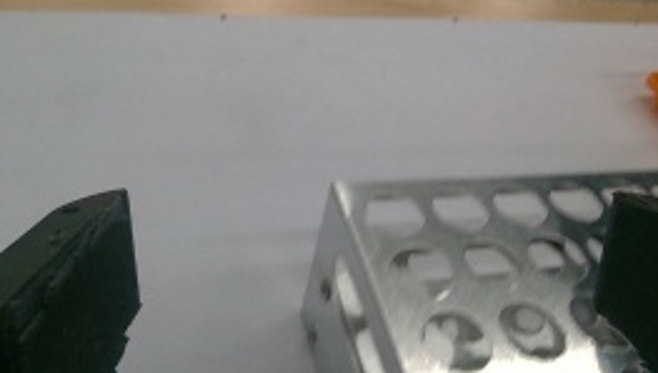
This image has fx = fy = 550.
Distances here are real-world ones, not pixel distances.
<question>The spot at pixel (x=313, y=23) and the spot at pixel (x=143, y=249): distance?</question>
<answer>Roughly 0.256 m in a straight line.</answer>
<question>What's the z-distance of the spot at pixel (x=313, y=23) from the camera?</question>
<answer>0.430 m, roughly.</answer>
<question>How far back from the lens is the spot at pixel (x=559, y=331)?</question>
<answer>0.151 m, roughly.</answer>
<question>The spot at pixel (x=171, y=28) or the spot at pixel (x=148, y=229): which one is nearer the camera?</question>
<answer>Pretty sure it's the spot at pixel (x=148, y=229).</answer>
<question>Is the spot at pixel (x=173, y=101) nearer to the point the photo was taken from than the spot at pixel (x=143, y=249)? Yes or no?</question>
<answer>No</answer>
<question>Checking: how far is the spot at pixel (x=318, y=136) from my camera right now?</question>
<answer>Its depth is about 0.323 m.</answer>
<question>How far is it from the spot at pixel (x=318, y=136) over to the spot at pixel (x=171, y=28)?</question>
<answer>The distance is about 0.150 m.</answer>
